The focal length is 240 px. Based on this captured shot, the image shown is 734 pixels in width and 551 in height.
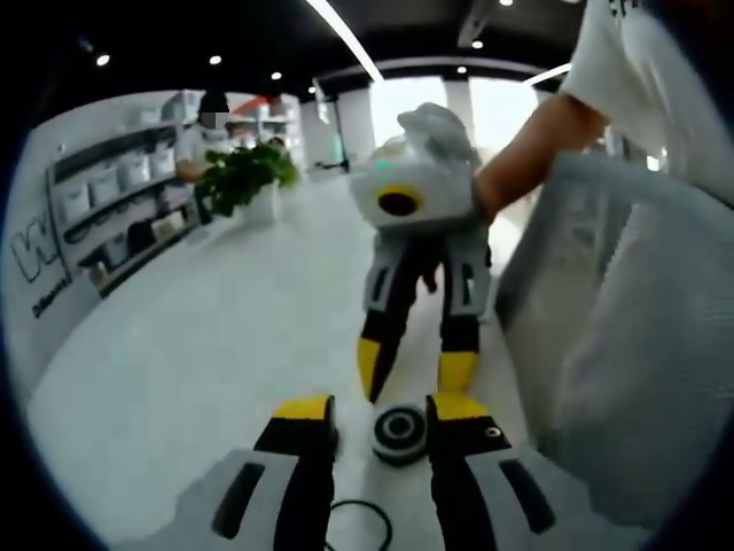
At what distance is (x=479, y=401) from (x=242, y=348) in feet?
0.803

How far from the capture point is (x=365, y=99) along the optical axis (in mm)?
4057

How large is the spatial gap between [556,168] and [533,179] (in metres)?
0.043

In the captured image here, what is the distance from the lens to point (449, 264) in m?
0.158

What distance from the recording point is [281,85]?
3.213 m

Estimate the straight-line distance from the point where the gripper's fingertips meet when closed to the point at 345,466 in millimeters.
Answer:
69

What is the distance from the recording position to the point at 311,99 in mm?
3905

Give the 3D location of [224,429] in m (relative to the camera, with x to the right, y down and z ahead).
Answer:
(-0.128, 0.125, 0.150)

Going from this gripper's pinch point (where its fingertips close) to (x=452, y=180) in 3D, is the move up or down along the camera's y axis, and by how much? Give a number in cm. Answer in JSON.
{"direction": "up", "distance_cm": 11.6}

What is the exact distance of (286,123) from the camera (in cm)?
349.1

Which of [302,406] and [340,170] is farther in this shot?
[340,170]

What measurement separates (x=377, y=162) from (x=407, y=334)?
0.534 feet

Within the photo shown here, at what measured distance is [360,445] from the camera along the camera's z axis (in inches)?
5.58

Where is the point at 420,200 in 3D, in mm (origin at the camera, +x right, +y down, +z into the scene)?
(26, -48, 134)

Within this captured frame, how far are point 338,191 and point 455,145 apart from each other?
3.361 feet

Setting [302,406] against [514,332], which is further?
[514,332]

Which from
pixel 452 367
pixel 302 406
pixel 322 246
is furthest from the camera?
pixel 322 246

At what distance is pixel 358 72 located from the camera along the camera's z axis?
3.558 metres

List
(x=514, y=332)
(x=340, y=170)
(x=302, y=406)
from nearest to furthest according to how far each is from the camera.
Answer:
(x=302, y=406)
(x=514, y=332)
(x=340, y=170)

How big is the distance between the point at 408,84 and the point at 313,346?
5.454 meters

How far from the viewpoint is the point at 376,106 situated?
4.103m

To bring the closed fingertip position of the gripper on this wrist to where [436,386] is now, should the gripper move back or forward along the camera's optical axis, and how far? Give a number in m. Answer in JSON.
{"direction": "forward", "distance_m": 0.063}

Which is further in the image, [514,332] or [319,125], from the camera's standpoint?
[319,125]

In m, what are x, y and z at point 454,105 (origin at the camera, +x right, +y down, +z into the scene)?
(1.599, -3.577, 3.790)

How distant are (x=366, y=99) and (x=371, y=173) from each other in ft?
17.820

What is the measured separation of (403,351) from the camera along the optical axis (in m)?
0.216

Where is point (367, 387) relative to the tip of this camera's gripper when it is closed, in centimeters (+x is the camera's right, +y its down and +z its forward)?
(-0.9, 1.8, 5.3)
